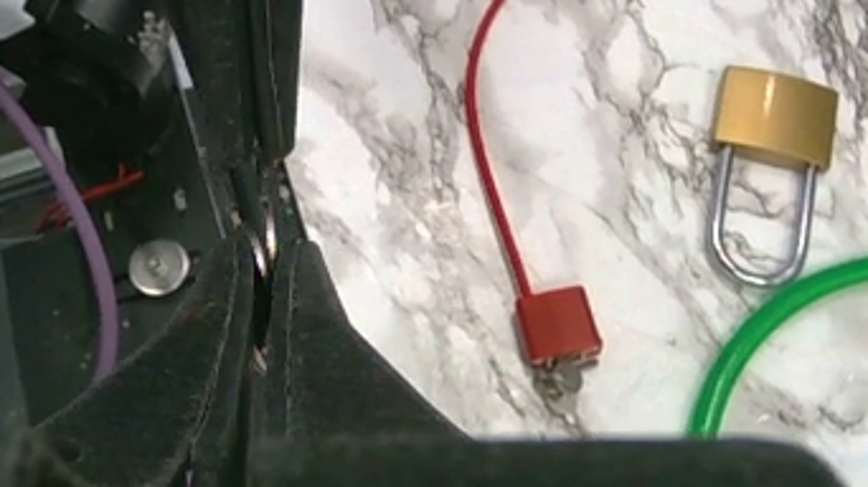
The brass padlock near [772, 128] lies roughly 41.9 cm from the fingertips.
